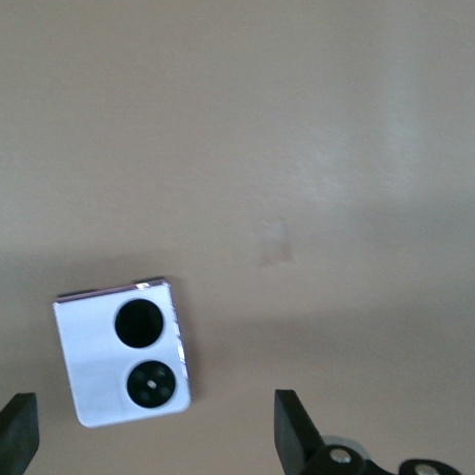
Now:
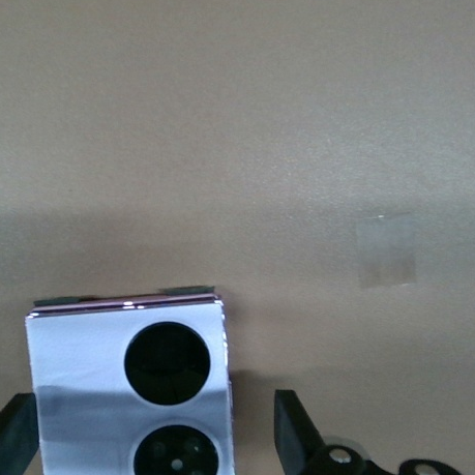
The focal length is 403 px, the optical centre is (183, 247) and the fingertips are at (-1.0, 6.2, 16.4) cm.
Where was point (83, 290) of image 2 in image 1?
[85, 286]
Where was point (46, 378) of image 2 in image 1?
[69, 339]
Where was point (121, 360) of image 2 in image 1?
[112, 324]
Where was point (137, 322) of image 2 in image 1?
[119, 301]
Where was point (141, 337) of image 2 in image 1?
[122, 309]
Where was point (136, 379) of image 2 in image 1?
[122, 334]
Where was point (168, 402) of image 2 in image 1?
[142, 346]
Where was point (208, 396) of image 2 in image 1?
[166, 342]
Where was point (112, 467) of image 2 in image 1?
[113, 389]
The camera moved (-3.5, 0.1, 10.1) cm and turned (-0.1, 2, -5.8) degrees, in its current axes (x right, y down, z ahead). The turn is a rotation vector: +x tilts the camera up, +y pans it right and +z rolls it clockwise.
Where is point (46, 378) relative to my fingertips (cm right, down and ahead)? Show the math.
Same point in image 1: (69, 339)
Lens distortion: small
With the camera's turn undone = (69, 339) rotated by (0.1, -2, 5.8) degrees = (45, 326)
Disparity in y = 326 - 378 = -52 px
Pixels from centre = 326 - 247 = 79 px
Depth = (focal length * move down - pixels from centre * move ahead) / disparity = (403 * 0.1 - 79 * 10.1) / (-52) = (40.3 - 797.9) / (-52) = -757.6 / (-52) = 14.6 cm
Right of the camera = (x - centre x) * depth / focal length = (46 - 183) * 14.6 / 403 = -5.0 cm
Down from the camera = (y - centre y) * depth / focal length = (378 - 247) * 14.6 / 403 = 4.7 cm
From the fingertips = (right, down, depth) - fingertips = (-5.0, 4.7, 14.6) - (-1.0, 6.2, 16.4) = (-4.0, -1.5, -1.8) cm
Is that point where the fingertips would close? maybe
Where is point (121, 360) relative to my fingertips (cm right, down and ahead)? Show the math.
Same point in image 1: (112, 324)
Lens distortion: small
With the camera's turn undone = (112, 324) rotated by (0.1, -2, 5.8) degrees = (90, 315)
Disparity in y = 315 - 360 = -45 px
Pixels from centre = 315 - 247 = 68 px
Depth = (focal length * move down - pixels from centre * move ahead) / disparity = (403 * 0.1 - 68 * 10.1) / (-45) = (40.3 - 686.8) / (-45) = -646.5 / (-45) = 14.4 cm
Right of the camera = (x - centre x) * depth / focal length = (121 - 183) * 14.4 / 403 = -2.2 cm
Down from the camera = (y - centre y) * depth / focal length = (360 - 247) * 14.4 / 403 = 4.0 cm
From the fingertips = (right, down, depth) - fingertips = (-2.2, 4.0, 14.4) - (-1.0, 6.2, 16.4) = (-1.2, -2.2, -2.0) cm
Is that point where the fingertips would close? no
